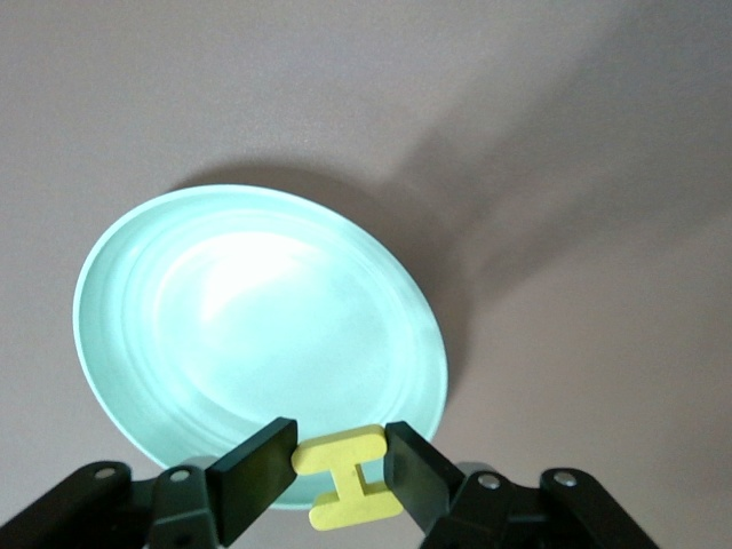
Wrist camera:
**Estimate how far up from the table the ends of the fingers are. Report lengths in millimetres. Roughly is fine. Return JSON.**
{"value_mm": 88}

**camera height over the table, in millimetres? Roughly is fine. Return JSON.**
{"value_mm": 210}

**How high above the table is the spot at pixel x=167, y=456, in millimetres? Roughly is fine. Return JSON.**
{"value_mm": 25}

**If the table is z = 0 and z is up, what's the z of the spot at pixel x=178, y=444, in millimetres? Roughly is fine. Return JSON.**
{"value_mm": 18}

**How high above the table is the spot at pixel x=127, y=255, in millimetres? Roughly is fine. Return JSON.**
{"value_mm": 16}

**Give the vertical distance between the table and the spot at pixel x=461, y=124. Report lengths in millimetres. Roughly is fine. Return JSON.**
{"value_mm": 0}

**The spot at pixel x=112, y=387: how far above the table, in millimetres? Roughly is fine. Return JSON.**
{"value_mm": 23}

